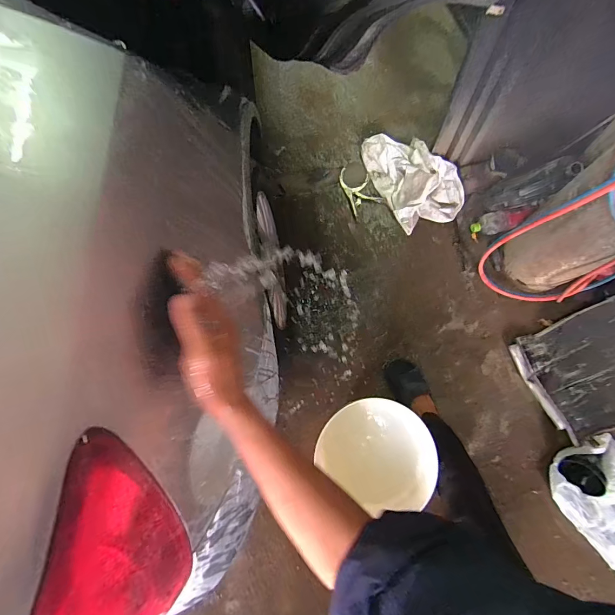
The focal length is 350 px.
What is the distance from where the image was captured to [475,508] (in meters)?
0.78

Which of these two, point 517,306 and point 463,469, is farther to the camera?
point 517,306

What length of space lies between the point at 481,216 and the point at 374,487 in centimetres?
101.5

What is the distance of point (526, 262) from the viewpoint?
44.52 inches

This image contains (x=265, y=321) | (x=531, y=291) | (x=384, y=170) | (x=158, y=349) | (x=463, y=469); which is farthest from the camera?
(x=384, y=170)

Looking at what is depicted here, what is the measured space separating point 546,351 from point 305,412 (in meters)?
0.86

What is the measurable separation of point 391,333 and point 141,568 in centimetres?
108.4

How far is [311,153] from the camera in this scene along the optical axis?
1423 millimetres

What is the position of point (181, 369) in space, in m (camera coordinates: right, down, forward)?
(-0.123, 0.060, 0.358)

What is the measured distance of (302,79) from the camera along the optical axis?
144.9 centimetres

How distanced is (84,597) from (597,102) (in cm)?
144.5

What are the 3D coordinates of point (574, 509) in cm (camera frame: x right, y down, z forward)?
(79.3, 59.6, 102.0)

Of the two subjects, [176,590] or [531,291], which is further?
[531,291]

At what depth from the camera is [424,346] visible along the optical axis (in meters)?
1.29

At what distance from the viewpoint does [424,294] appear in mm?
1307

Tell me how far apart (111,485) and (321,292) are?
1007 millimetres

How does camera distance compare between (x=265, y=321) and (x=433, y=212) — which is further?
(x=433, y=212)

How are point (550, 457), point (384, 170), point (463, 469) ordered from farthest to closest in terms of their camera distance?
point (384, 170) > point (550, 457) > point (463, 469)

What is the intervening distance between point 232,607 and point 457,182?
1.58 meters

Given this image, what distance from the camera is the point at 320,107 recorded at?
1433mm

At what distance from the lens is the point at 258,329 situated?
2.030 ft

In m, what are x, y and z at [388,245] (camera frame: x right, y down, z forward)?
(0.314, -0.239, 1.339)

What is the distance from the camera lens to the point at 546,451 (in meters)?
1.10
